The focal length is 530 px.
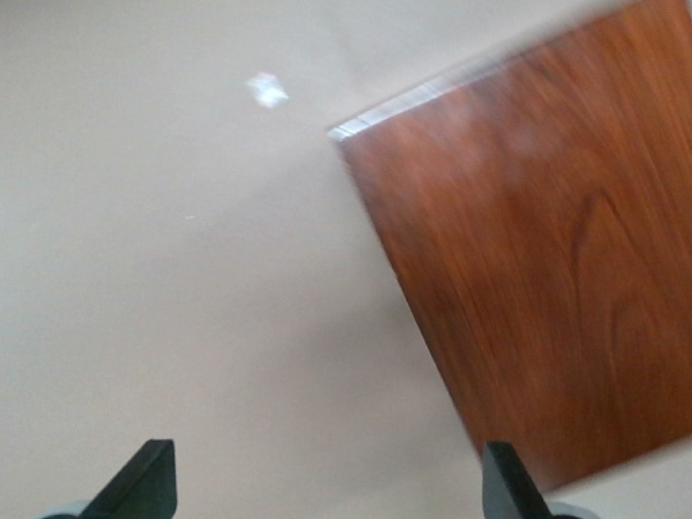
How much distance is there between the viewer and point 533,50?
0.35m

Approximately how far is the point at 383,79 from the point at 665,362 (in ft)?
1.24

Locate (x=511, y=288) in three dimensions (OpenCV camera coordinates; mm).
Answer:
(124, 22, 388)

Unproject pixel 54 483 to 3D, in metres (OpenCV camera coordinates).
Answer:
(-0.374, 0.288, 0.683)

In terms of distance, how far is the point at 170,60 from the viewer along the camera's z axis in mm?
558

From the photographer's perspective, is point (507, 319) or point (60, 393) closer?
point (507, 319)

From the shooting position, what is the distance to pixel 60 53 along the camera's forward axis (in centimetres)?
56.1

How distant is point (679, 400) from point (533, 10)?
15.66 inches

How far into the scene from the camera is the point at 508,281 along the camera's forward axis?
15.24 inches

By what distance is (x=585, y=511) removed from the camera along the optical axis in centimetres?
66.3

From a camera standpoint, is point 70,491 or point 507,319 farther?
point 70,491

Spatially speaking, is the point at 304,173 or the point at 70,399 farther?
the point at 70,399

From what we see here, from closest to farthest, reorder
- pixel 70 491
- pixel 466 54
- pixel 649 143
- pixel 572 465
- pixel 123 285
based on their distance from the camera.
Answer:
pixel 649 143 → pixel 572 465 → pixel 466 54 → pixel 123 285 → pixel 70 491

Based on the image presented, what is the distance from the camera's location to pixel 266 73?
0.56 metres

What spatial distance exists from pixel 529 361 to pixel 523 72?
214 millimetres

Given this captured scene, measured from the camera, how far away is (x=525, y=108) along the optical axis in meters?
0.36

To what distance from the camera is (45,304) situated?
0.63 meters

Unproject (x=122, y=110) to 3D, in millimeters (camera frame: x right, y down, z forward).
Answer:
(-242, -162, 572)

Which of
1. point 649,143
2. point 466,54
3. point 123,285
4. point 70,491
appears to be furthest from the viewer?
point 70,491

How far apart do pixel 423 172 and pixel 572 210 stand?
0.11m

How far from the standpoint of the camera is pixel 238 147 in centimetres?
57.7

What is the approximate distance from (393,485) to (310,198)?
1.238ft

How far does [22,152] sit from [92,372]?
26.8 cm
